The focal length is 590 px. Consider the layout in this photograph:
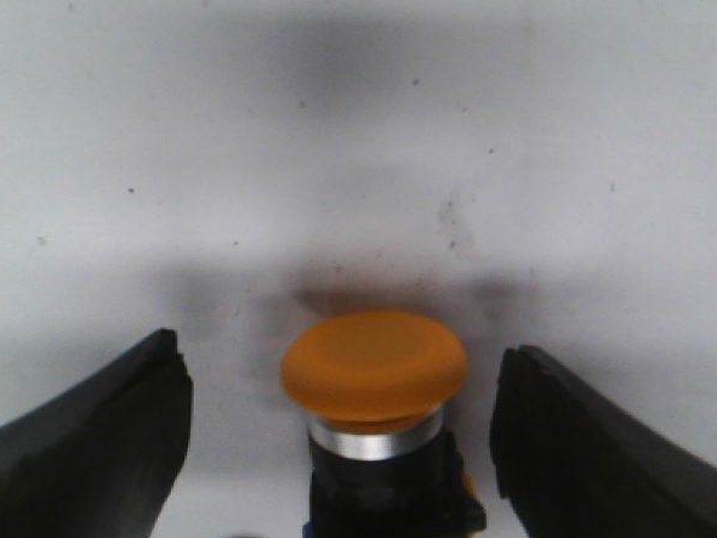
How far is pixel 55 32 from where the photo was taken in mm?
120

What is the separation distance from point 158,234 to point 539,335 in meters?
0.093

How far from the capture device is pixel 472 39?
128 mm

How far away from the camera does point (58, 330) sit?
0.443 feet

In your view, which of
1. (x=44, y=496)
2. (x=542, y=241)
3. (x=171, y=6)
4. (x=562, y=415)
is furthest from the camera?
(x=542, y=241)

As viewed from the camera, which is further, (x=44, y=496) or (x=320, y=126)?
(x=320, y=126)

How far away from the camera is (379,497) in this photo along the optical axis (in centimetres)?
12.1

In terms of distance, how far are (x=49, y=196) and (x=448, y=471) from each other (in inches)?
4.09

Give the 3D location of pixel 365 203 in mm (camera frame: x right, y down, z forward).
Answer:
(2, -15, 135)

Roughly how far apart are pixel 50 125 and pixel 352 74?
2.54 inches

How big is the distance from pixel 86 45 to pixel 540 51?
0.316 ft

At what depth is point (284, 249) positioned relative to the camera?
136mm

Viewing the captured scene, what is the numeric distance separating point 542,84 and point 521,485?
0.084m

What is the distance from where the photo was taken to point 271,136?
0.129 meters

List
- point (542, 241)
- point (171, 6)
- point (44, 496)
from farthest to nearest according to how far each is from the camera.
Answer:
1. point (542, 241)
2. point (171, 6)
3. point (44, 496)

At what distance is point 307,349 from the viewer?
12.1 centimetres

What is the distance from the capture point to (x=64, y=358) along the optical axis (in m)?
0.137

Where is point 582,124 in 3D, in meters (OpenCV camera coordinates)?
(0.051, -0.033, 0.135)

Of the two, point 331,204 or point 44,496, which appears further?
point 331,204

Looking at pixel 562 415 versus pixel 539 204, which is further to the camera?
pixel 539 204

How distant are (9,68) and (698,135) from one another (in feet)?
0.498

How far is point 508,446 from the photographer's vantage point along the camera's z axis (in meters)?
0.112

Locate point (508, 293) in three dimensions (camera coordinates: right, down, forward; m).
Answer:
(0.036, 0.006, 0.144)
